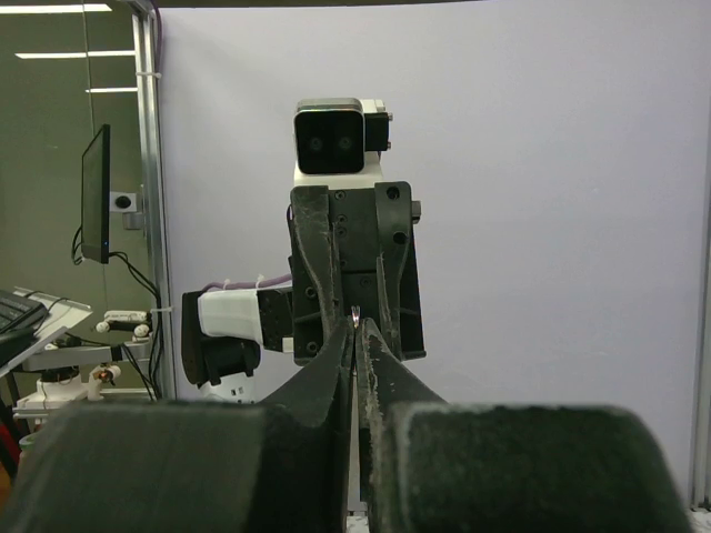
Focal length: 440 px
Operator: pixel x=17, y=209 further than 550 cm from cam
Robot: no
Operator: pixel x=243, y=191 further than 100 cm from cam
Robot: no
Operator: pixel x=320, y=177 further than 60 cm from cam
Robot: no
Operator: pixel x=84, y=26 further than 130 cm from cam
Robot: yes
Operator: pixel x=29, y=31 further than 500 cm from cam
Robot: no
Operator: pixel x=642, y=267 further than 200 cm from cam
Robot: no
